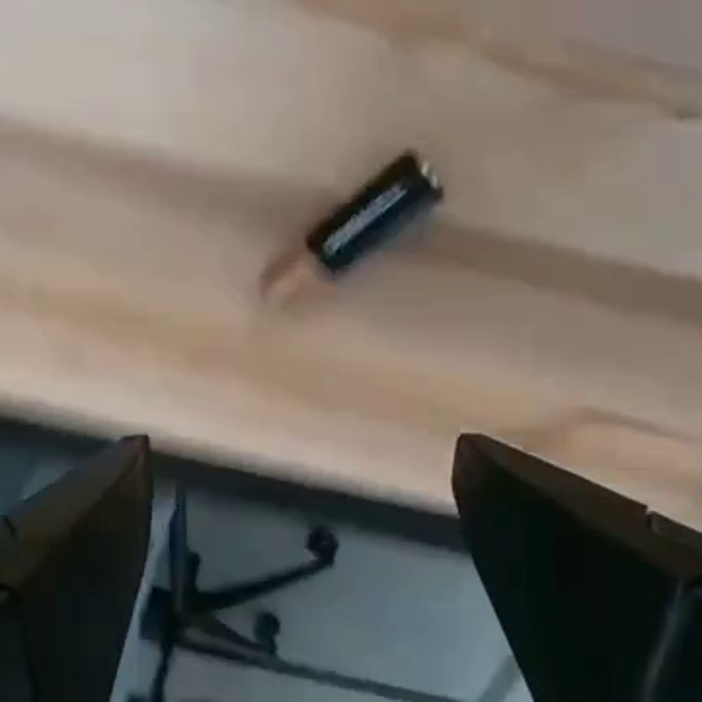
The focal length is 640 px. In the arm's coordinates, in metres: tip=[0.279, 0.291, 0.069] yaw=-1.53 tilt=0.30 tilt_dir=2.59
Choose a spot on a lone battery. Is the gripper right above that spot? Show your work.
Lone battery: at (375, 215)
Spot straight below the gripper: (345, 274)
Error right in the image ~ 0.006 m
Error up in the image ~ 0.018 m
Image right, in the arm's axes = (cos(yaw), sin(yaw)) = (cos(-1.53), sin(-1.53)) = (0.041, -0.999)
Image up, in the arm's axes = (-sin(yaw), cos(yaw)) = (0.999, 0.041)
Move = error right * image right + error up * image up = 0.006 * (0.041, -0.999) + 0.018 * (0.999, 0.041) = (0.018, -0.005) m
New position = tip + move = (0.279, 0.291) + (0.018, -0.005) = (0.297, 0.286) m
Distance to move = sqrt(0.018**2 + (-0.005)**2) = 0.019 m
Lined up (within 0.02 m)? 0.019 < 0.02, so yes
